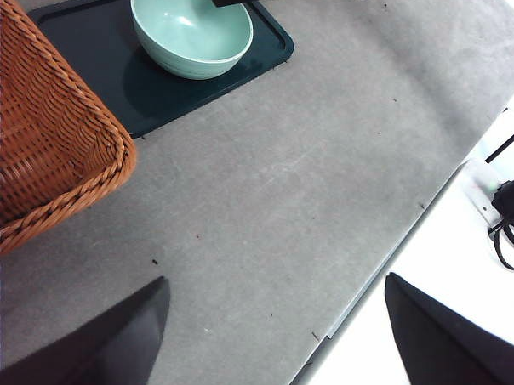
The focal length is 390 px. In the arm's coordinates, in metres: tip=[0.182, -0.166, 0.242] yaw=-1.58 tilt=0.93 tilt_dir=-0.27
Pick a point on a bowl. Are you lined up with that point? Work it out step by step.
Bowl: at (191, 30)
Spot straight below the gripper: (190, 366)
Offset right in the image: about -0.038 m
Offset up in the image: about 0.351 m
Image right, in the arm's axes = (cos(yaw), sin(yaw)) = (cos(-1.58), sin(-1.58)) = (-0.009, -1.000)
Image up, in the arm's axes = (-sin(yaw), cos(yaw)) = (1.000, -0.009)
Move = offset right * image right + offset up * image up = -0.038 * (-0.009, -1.000) + 0.351 * (1.000, -0.009) = (0.351, 0.035) m
Goal = tip + move = (0.182, -0.166) + (0.351, 0.035) = (0.533, -0.131) m
Length of the move = sqrt(0.351^2 + 0.035^2) = 0.353 m
Lined up (within 0.02 m)? 0.353 >= 0.02, so no
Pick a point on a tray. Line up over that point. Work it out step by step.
Tray: at (137, 82)
Spot straight below the gripper: (190, 366)
Offset right in the image: about -0.083 m
Offset up in the image: about 0.262 m
Image right, in the arm's axes = (cos(yaw), sin(yaw)) = (cos(-1.58), sin(-1.58)) = (-0.009, -1.000)
Image up, in the arm's axes = (-sin(yaw), cos(yaw)) = (1.000, -0.009)
Move = offset right * image right + offset up * image up = -0.083 * (-0.009, -1.000) + 0.262 * (1.000, -0.009) = (0.263, 0.081) m
Goal = tip + move = (0.182, -0.166) + (0.263, 0.081) = (0.445, -0.085) m
Length of the move = sqrt(0.263^2 + 0.081^2) = 0.275 m
Lined up already (within 0.02 m)? 0.275 >= 0.02, so no
